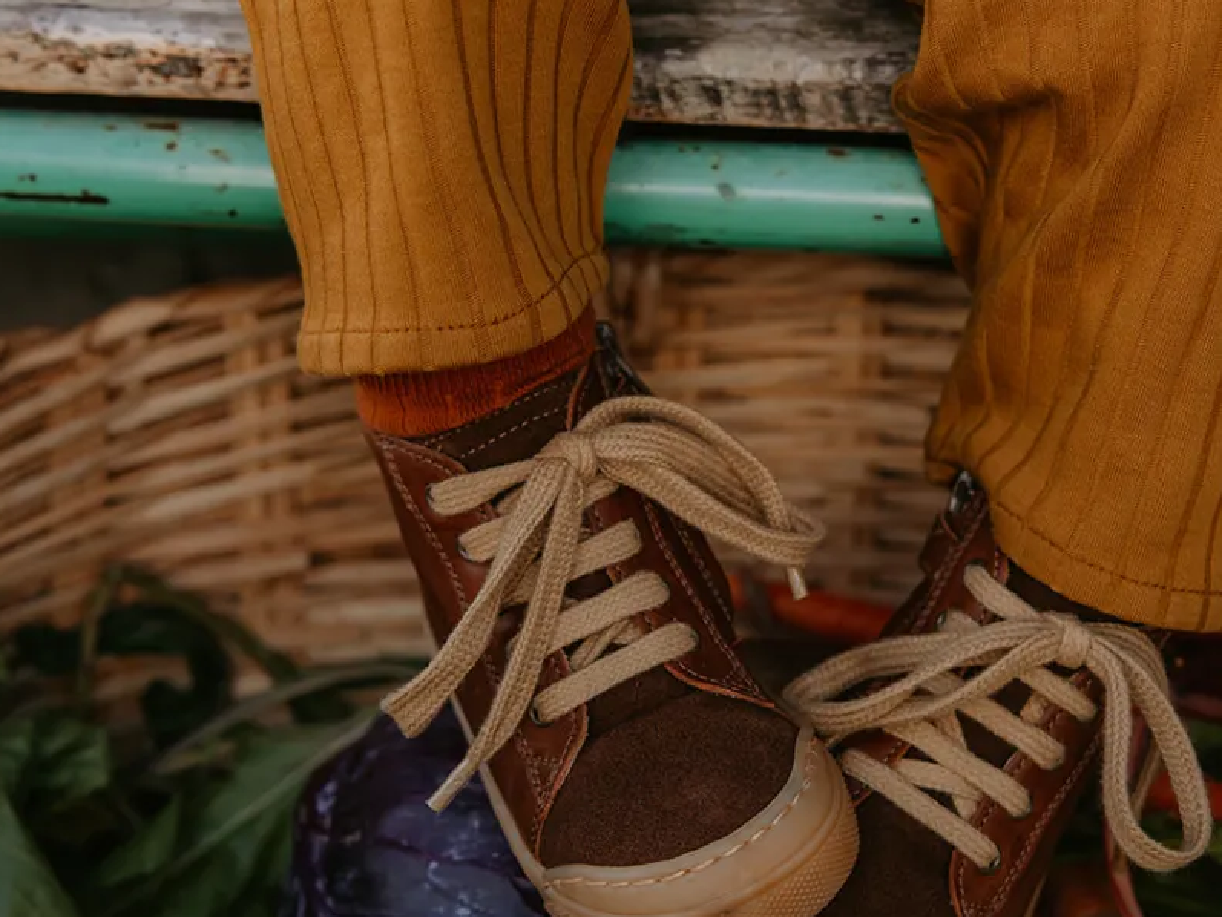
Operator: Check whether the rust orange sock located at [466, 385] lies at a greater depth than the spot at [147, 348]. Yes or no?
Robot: no
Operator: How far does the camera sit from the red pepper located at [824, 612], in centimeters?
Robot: 74.2 centimeters
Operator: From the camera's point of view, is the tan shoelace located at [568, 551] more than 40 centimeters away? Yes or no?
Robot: yes
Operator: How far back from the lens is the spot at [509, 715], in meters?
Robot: 0.595 meters
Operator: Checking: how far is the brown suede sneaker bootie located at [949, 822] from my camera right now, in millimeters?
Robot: 611 millimeters
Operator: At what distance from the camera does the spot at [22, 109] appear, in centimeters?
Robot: 66.6 centimeters
